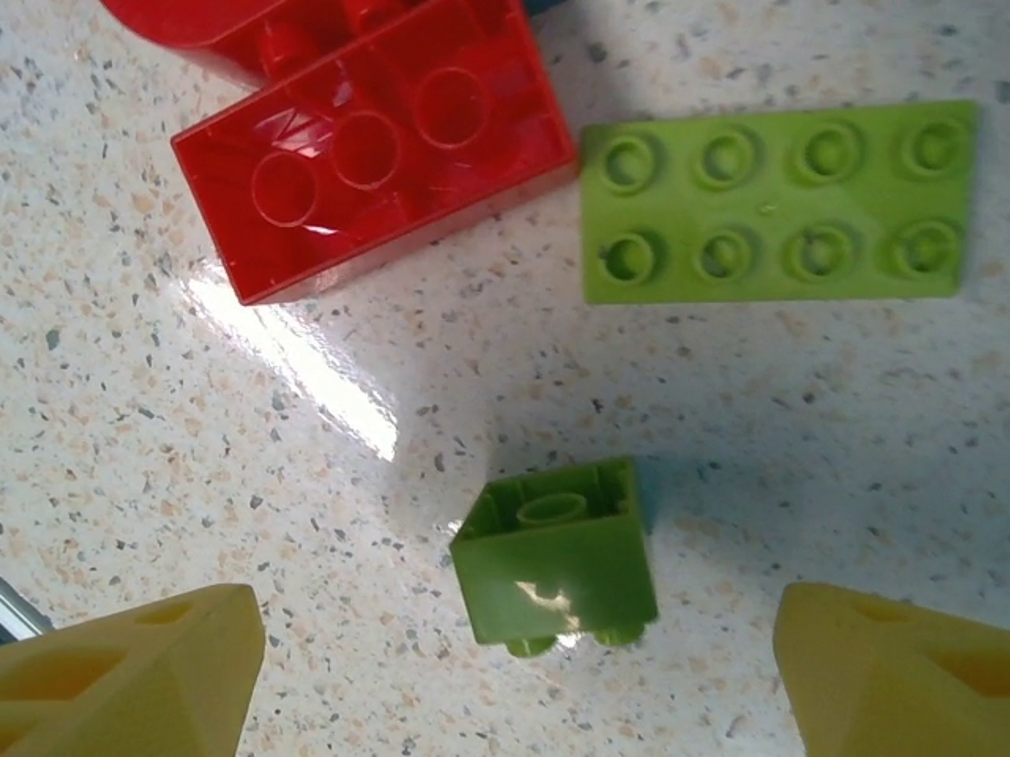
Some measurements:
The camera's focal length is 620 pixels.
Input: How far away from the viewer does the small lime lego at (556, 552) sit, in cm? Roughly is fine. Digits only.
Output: 10
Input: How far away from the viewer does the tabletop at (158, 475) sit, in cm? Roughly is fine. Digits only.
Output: 14
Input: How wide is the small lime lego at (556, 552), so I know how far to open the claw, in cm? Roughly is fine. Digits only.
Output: 3
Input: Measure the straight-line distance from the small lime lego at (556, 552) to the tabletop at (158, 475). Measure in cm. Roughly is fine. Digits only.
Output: 10
